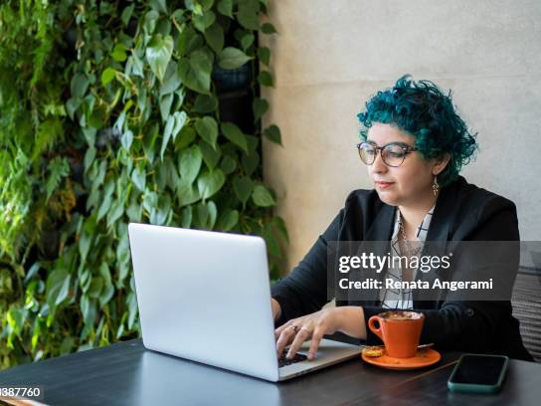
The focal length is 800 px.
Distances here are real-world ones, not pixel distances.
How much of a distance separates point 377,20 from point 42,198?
154cm

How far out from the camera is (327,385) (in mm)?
1482

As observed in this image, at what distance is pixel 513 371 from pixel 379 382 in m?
0.27

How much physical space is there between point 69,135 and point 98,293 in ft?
2.21

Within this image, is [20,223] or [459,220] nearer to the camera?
[459,220]

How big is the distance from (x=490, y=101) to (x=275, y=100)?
897 millimetres

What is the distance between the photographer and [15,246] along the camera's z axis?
326cm

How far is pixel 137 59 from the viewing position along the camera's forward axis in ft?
9.50

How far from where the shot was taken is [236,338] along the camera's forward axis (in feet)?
5.05

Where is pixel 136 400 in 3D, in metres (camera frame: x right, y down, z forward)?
(-0.24, 0.35, 1.43)

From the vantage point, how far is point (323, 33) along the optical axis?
2880 mm

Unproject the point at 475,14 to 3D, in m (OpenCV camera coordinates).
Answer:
(0.64, -0.58, 2.47)

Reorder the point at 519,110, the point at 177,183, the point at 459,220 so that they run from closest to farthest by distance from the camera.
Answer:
the point at 459,220, the point at 519,110, the point at 177,183

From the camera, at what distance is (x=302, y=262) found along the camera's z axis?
2.27m

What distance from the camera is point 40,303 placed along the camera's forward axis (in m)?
3.32

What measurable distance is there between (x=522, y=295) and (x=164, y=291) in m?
1.13

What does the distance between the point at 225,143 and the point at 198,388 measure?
1.65m

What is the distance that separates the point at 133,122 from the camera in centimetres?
298

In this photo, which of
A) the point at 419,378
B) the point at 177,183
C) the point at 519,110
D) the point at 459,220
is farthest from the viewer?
the point at 177,183

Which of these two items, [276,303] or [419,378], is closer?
[419,378]

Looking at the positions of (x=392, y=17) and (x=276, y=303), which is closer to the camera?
(x=276, y=303)

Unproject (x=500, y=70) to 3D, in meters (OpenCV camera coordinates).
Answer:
(0.70, -0.41, 2.44)

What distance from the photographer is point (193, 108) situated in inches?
114
